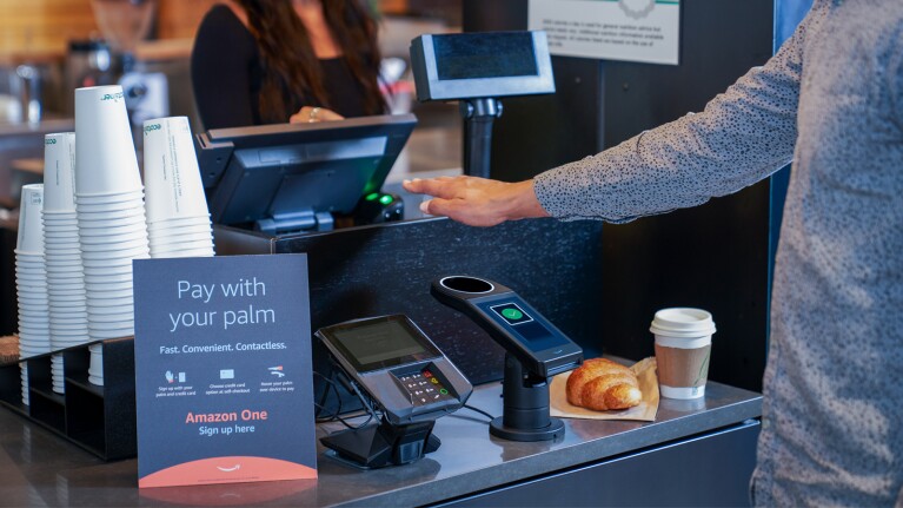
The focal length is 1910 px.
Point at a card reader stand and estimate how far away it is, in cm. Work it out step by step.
Pixel: (520, 354)
Edges: (476, 277), (557, 436)
Apparent span = sqrt((557 - 476)^2 + (436 - 277)^2) = 178 px
Physical span ≈ 24.2 cm
Distance from the camera = focal length * physical span / apparent span = 1910 * 24.2 / 178 = 259.7 cm
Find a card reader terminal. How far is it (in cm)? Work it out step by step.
Pixel: (397, 367)
Edges: (326, 327), (460, 406)
Apparent span = sqrt((460 - 326)^2 + (406 - 327)^2) = 156 px
Physical span ≈ 20.5 cm
Distance from the camera = focal length * physical span / apparent span = 1910 * 20.5 / 156 = 251.0 cm
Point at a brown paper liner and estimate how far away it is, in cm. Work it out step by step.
Pixel: (613, 414)
Edges: (551, 404), (657, 391)
Apparent span = sqrt((657 - 551)^2 + (404 - 391)^2) = 107 px
Physical span ≈ 15.5 cm
Distance from the camera = focal length * physical span / apparent span = 1910 * 15.5 / 107 = 276.7 cm
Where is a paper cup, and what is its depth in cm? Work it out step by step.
Pixel: (104, 143)
Edges: (98, 86), (110, 193)
Apparent span = sqrt((110 - 98)^2 + (193 - 86)^2) = 108 px
Physical span ≈ 14.3 cm
Distance from the camera = focal length * physical span / apparent span = 1910 * 14.3 / 108 = 252.9 cm
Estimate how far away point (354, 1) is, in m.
3.963
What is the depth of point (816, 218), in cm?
217.2
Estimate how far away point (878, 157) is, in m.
2.129
